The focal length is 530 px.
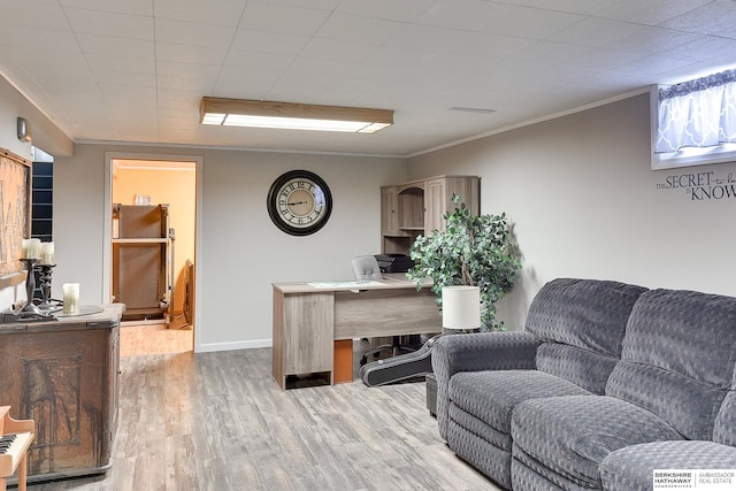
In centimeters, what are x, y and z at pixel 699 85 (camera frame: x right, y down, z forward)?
(199, -96, 320)

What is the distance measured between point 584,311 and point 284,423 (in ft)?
7.07

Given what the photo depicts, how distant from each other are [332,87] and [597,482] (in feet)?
8.88

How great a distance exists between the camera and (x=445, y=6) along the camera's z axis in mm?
2203

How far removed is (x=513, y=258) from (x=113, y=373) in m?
3.37

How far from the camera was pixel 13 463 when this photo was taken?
2016mm

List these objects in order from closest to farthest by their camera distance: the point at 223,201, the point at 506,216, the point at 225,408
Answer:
the point at 225,408 → the point at 506,216 → the point at 223,201

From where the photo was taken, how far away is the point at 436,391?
3.78 metres

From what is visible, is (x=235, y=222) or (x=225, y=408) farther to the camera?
(x=235, y=222)

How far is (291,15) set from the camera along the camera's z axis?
230 centimetres

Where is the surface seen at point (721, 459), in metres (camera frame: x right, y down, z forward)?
(1.31, 0.79, 1.97)

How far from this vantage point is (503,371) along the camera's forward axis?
322 centimetres

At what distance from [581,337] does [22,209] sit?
3.57 m

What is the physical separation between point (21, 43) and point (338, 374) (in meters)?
3.38

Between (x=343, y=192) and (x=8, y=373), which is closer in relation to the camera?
(x=8, y=373)

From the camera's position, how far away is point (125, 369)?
5.22 meters

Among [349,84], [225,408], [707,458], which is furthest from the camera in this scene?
[225,408]

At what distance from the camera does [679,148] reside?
10.7 ft

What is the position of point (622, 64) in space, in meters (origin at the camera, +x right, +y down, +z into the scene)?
(1.43, -1.02, 3.00)

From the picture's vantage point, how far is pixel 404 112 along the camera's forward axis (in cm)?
428

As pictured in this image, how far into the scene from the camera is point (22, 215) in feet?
11.3

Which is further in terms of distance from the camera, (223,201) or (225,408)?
(223,201)

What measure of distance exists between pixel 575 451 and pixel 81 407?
2498mm
